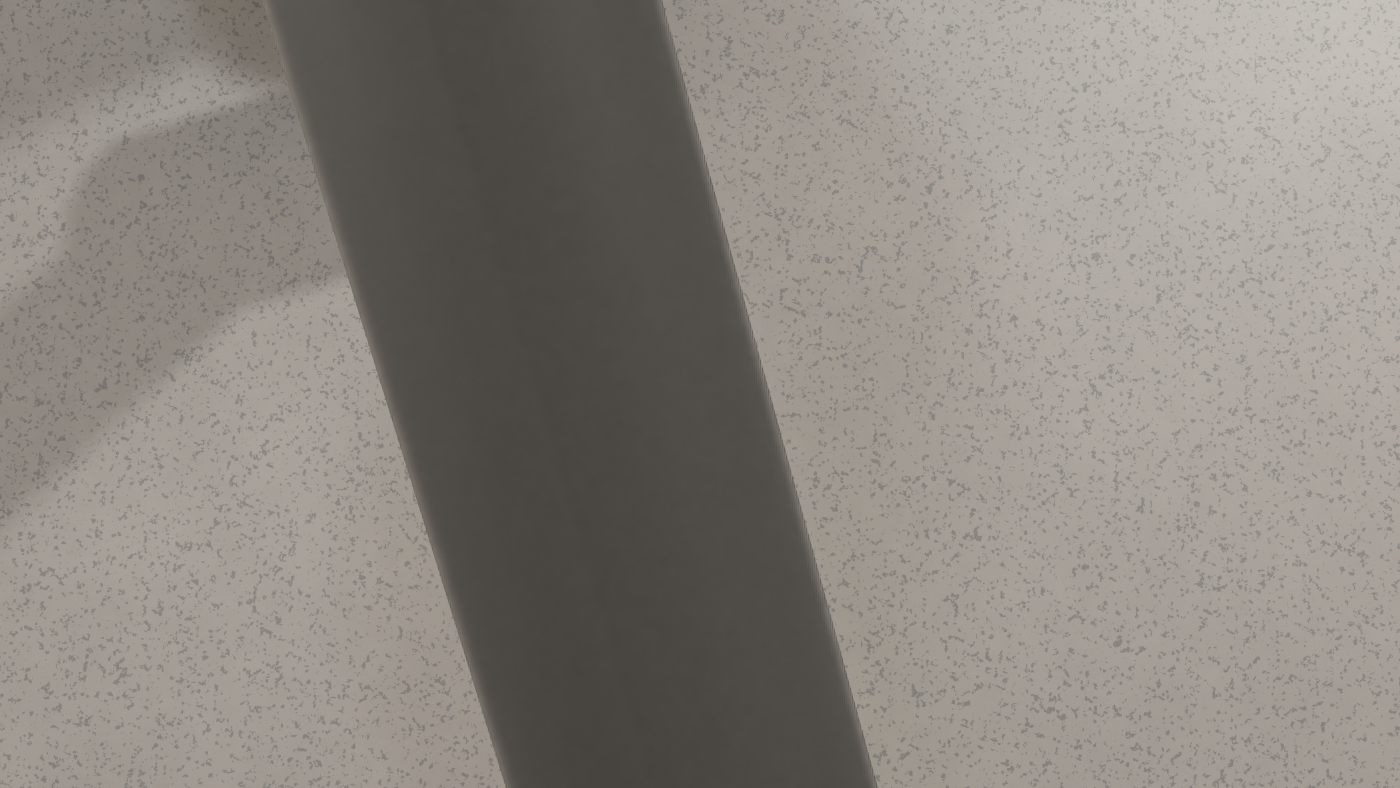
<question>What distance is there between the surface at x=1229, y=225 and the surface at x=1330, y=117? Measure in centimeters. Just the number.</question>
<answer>5.7</answer>
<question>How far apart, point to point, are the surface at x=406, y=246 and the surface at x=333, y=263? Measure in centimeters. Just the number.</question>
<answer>57.6</answer>
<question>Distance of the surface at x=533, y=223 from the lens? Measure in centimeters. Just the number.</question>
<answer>29.3</answer>
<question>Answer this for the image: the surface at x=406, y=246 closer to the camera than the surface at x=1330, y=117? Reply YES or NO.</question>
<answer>YES</answer>
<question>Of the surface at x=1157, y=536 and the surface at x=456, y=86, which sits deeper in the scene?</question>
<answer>surface at x=1157, y=536</answer>
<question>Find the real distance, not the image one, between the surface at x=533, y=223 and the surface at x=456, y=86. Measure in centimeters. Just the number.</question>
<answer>1.9</answer>
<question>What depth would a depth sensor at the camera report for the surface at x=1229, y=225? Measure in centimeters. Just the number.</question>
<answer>86.7</answer>
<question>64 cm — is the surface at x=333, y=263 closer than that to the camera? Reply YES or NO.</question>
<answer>NO</answer>
